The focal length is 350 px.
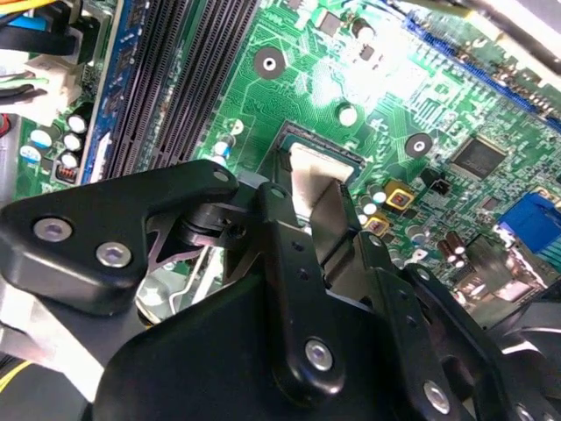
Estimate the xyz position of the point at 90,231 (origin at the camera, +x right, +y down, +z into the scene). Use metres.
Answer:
(-0.038, 0.005, 0.069)

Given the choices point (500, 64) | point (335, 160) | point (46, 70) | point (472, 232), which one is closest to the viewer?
point (500, 64)

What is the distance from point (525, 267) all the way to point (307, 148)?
12.8cm

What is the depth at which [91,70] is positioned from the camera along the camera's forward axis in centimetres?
13.1

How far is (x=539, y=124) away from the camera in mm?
152

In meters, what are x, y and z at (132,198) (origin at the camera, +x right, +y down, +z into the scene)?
(-0.035, -0.002, 0.083)

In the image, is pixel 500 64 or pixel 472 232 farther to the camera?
pixel 472 232

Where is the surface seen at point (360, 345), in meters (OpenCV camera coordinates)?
(0.019, 0.032, 0.080)

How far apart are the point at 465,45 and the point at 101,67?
0.124m

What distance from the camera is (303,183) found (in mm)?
158

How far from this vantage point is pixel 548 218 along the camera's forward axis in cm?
16.2

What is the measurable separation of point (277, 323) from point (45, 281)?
4.4 cm

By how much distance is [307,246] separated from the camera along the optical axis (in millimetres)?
94

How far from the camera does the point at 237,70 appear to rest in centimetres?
13.4

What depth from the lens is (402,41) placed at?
0.130 meters

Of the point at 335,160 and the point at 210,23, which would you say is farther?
the point at 335,160

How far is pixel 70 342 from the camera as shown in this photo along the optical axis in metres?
0.061

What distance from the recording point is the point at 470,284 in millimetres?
204

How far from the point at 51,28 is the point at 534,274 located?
0.225 m

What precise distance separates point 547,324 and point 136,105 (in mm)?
186

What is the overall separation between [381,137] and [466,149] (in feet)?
0.134

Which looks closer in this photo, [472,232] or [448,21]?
[448,21]

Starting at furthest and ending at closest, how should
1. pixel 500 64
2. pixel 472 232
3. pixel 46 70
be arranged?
1. pixel 472 232
2. pixel 46 70
3. pixel 500 64
